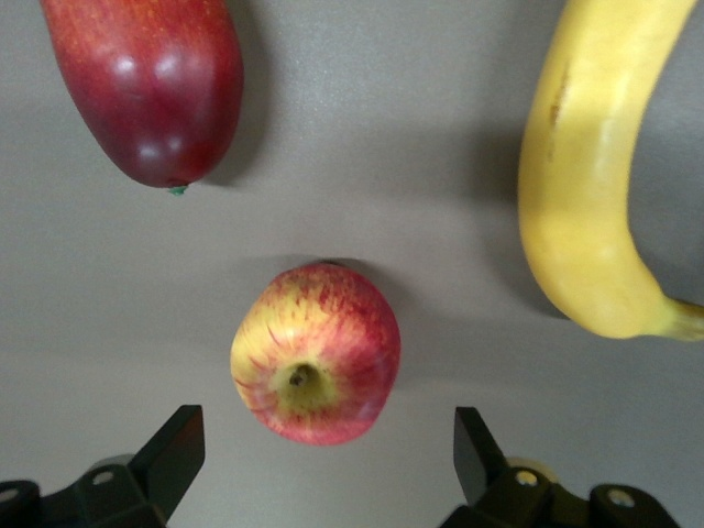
Facing the same way as the lens, would the banana be off to your right or left?

Right.

Is it wrong to say the apple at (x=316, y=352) isn't to the left of the banana?

Yes.

If you crop this photo a little at a time from the bottom edge, which of the banana or the apple gets cut off first?

The apple.

